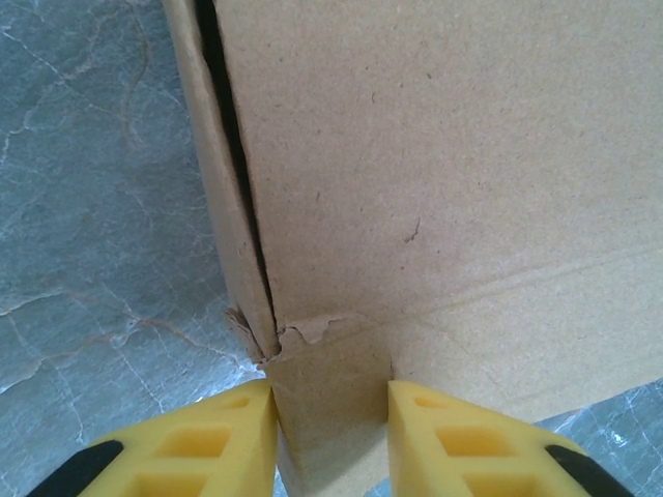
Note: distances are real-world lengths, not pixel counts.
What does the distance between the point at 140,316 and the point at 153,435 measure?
0.201 feet

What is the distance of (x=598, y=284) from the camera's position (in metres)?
0.11

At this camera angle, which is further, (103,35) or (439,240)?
(103,35)

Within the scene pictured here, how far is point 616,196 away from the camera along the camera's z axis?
103 millimetres

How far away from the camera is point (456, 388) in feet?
0.32

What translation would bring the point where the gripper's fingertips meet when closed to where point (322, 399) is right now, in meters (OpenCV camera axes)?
(-0.002, -0.003, -0.008)

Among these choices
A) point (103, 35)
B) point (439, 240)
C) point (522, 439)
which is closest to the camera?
point (522, 439)

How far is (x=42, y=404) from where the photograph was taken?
0.382 ft

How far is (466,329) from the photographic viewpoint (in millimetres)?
94

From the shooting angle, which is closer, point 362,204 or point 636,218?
point 362,204

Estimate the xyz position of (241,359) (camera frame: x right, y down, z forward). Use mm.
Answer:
(-27, 36, 131)

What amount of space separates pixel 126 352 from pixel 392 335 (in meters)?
0.08

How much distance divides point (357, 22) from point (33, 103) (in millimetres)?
88

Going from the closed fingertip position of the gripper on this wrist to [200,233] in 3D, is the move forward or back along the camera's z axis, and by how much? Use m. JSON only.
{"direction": "forward", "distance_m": 0.029}

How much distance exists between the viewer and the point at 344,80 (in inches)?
2.94

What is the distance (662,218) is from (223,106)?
117 mm

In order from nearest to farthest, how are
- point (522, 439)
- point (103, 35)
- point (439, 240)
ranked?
1. point (522, 439)
2. point (439, 240)
3. point (103, 35)

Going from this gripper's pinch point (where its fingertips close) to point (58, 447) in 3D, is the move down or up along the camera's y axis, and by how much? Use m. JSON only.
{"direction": "down", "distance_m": 0.024}

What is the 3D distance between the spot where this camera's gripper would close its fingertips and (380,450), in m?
0.02

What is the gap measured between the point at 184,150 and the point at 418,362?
86 mm

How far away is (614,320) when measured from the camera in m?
0.11

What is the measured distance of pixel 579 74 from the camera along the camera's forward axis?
0.306ft

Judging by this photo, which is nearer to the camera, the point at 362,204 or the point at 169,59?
the point at 362,204

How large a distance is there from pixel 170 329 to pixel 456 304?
0.08 metres

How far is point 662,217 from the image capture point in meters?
0.11

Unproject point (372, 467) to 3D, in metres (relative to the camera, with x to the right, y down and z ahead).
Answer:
(0.011, 0.051, 0.095)

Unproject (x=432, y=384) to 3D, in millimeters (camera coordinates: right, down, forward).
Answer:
(25, 31, 94)
